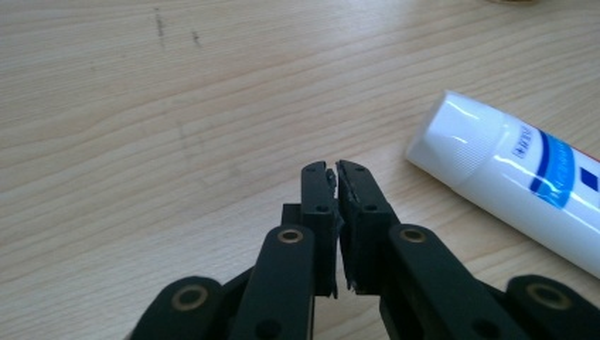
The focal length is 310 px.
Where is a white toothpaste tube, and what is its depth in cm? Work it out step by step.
Position in the image: (517, 176)
Opposite edges: (500, 218), (549, 135)
Size in the image = √((549 − 500)² + (218 − 135)²) = 96 px
Physical size ≈ 3.8 cm
Depth = focal length × physical size ÷ size in the image = 310 × 3.8 ÷ 96 = 12.3 cm
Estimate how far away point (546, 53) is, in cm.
19.5
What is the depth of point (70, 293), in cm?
12.5
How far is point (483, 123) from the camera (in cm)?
12.0
